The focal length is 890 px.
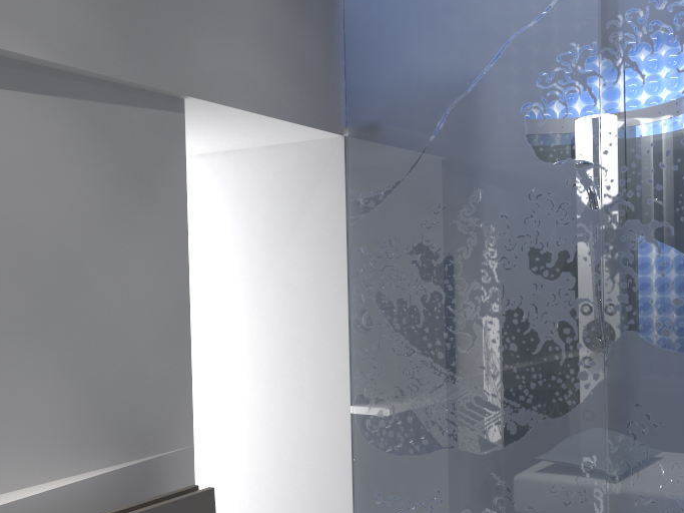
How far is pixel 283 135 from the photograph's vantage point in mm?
3591

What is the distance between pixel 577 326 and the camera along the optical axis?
3.10m

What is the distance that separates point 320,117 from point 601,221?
1.14 meters

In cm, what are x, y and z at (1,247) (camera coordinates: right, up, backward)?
(-86, 2, -222)

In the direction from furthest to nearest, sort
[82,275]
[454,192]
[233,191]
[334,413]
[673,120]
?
[233,191] > [334,413] > [454,192] > [673,120] > [82,275]

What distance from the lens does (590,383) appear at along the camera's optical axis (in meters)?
3.08

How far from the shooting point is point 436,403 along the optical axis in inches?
133

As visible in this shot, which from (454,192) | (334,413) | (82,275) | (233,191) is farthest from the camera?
(233,191)

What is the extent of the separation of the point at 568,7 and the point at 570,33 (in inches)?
3.6

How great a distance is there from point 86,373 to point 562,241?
168 centimetres

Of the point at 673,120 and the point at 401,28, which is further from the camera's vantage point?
the point at 401,28

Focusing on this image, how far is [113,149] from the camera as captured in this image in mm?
2555

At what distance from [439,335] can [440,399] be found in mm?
245

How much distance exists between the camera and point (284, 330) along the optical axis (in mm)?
3786

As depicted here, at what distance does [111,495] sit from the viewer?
243cm

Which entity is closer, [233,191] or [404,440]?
[404,440]

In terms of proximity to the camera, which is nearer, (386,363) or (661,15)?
(661,15)

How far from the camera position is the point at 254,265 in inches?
153

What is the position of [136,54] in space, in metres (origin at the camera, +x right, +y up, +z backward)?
(-0.60, 0.58, -2.60)

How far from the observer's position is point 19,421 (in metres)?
2.24

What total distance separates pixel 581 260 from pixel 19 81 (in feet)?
6.24

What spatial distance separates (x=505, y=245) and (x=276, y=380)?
3.89 ft

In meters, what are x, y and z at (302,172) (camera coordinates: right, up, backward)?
(-0.16, 0.35, -3.74)
